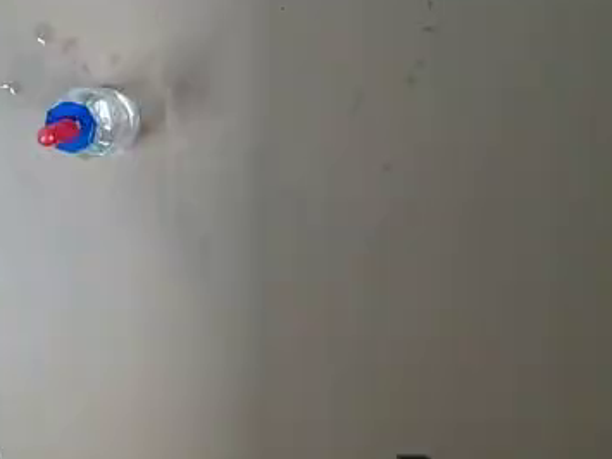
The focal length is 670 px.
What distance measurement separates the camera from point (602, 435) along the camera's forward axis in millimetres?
620

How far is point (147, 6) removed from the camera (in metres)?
0.541

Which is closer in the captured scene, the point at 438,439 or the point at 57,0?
the point at 57,0

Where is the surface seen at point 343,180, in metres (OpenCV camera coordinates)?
(0.031, -0.042, 0.572)

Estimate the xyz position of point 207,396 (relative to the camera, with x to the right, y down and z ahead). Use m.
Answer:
(-0.091, 0.153, 0.608)

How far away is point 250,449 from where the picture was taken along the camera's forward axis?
2.028ft

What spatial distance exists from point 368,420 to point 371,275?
13.6 cm

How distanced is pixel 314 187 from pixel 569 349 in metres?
0.264

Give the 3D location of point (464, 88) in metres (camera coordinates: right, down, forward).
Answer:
(0.128, -0.115, 0.560)

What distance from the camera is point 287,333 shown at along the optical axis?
1.961ft

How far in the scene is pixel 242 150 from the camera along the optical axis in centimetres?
56.6

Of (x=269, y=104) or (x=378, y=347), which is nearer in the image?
(x=269, y=104)

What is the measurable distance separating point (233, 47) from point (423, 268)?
247mm

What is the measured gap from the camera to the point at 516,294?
0.593 m

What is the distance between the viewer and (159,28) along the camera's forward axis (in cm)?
54.5

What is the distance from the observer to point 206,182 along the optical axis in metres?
0.571

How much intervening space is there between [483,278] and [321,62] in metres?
0.230

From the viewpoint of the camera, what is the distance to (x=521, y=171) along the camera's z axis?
1.882 ft

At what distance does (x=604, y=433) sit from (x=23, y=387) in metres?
0.530

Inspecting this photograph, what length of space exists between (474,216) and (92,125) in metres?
0.323

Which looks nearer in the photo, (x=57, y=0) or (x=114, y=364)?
(x=57, y=0)
